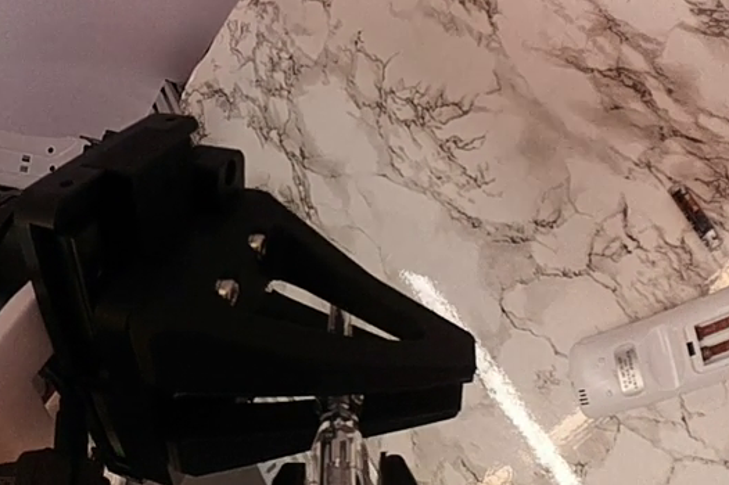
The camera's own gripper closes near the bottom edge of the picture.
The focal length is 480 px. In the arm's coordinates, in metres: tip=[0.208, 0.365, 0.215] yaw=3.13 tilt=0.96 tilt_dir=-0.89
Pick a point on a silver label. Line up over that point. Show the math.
Silver label: pixel (629, 378)
Spot straight below the gripper: (341, 476)
Error right in the image ≈ 0.034 m
Error up in the image ≈ 0.003 m
Image right, in the arm's axes = (cos(yaw), sin(yaw)) = (cos(3.13), sin(3.13)) = (-1.000, 0.012)
Image up, in the arm's axes = (-sin(yaw), cos(yaw)) = (-0.012, -1.000)
Move = error right × image right + error up × image up = 0.034 × (-1.000, 0.012) + 0.003 × (-0.012, -1.000) = (-0.034, -0.003) m
Target = tip + move = (0.208, 0.365) + (-0.034, -0.003) = (0.174, 0.362) m
Distance to move = √((-0.034)² + (-0.003)²) = 0.034 m
Lined up before the move (within 0.02 m)? 0.034 ≥ 0.02, so no
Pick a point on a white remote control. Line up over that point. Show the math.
White remote control: pixel (725, 334)
Spot straight below the gripper: (341, 476)
Error right in the image ≈ 0.087 m
Error up in the image ≈ 0.020 m
Image right, in the arm's axes = (cos(yaw), sin(yaw)) = (cos(3.13), sin(3.13)) = (-1.000, 0.012)
Image up, in the arm's axes = (-sin(yaw), cos(yaw)) = (-0.012, -1.000)
Move = error right × image right + error up × image up = 0.087 × (-1.000, 0.012) + 0.020 × (-0.012, -1.000) = (-0.087, -0.019) m
Target = tip + move = (0.208, 0.365) + (-0.087, -0.019) = (0.121, 0.346) m
Distance to move = √((-0.087)² + (-0.019)²) = 0.089 m
Lined up before the move (within 0.02 m)? 0.089 ≥ 0.02, so no
